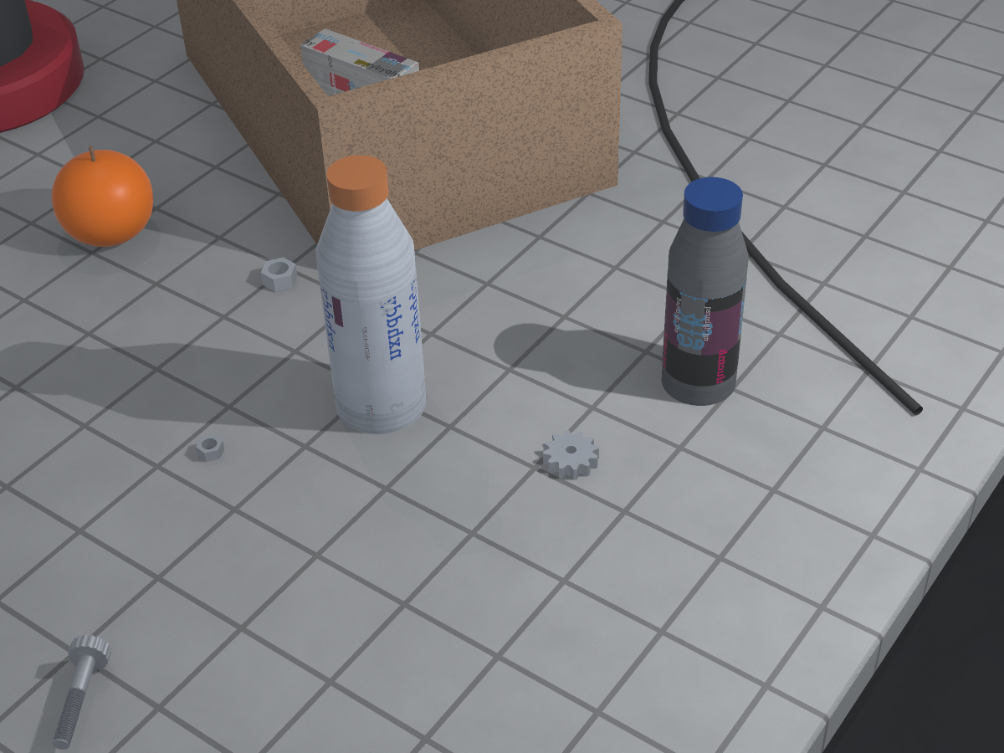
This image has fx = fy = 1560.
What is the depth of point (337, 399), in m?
0.865
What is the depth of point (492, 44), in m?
1.124
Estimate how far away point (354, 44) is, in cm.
103.7
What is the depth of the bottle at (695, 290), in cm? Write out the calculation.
Real span ≈ 4.1 cm
Edges: (667, 289), (744, 294)
Span in pixels = √((744 - 667)² + (294 - 289)²) = 77 px
Distance from the camera = focal length · real span / span in pixels = 1560 · 4.1 / 77 = 83.1 cm
